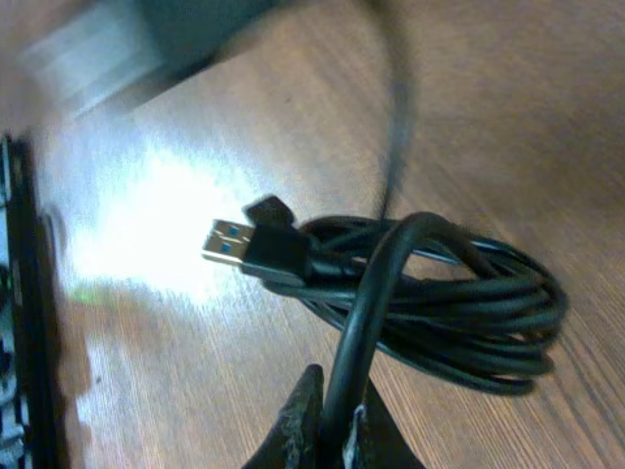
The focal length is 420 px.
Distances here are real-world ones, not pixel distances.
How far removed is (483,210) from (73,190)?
387mm

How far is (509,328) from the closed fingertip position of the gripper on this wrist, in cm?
5.9

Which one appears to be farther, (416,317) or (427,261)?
(427,261)

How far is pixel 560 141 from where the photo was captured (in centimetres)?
24.7

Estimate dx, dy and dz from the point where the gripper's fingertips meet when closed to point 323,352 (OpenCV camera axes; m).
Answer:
(0.001, 0.040, 0.173)

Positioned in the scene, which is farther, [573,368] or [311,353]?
[311,353]

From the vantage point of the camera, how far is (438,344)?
0.411 feet

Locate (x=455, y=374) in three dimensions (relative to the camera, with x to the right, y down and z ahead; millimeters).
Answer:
(44, 43, 128)

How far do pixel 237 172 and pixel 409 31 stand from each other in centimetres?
17.5

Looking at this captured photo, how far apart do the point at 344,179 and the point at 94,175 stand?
0.876ft

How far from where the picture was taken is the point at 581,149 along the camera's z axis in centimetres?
24.1

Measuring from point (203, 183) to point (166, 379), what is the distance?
157 millimetres

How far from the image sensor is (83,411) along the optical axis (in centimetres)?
33.5

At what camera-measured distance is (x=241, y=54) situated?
396 mm

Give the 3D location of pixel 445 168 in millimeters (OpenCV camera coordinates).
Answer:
(88, -43, 273)

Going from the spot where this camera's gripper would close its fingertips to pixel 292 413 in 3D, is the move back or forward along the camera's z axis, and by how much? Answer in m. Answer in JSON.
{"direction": "back", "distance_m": 0.024}

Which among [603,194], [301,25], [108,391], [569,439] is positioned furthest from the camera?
[301,25]

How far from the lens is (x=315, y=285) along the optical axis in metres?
0.12

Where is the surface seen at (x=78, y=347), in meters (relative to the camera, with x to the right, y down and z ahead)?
(-0.192, 0.093, 0.360)

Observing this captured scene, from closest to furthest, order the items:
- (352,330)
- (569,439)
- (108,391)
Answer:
1. (352,330)
2. (569,439)
3. (108,391)

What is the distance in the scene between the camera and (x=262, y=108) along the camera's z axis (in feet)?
1.19

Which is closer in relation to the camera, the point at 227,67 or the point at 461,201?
the point at 461,201

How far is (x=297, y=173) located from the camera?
1.059 ft

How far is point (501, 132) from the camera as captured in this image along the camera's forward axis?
26.5 cm

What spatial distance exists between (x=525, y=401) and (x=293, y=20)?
1.155ft

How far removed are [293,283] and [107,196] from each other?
1.135 feet

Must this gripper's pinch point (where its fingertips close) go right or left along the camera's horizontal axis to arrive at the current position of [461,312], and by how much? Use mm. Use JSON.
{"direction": "right", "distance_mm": 36}
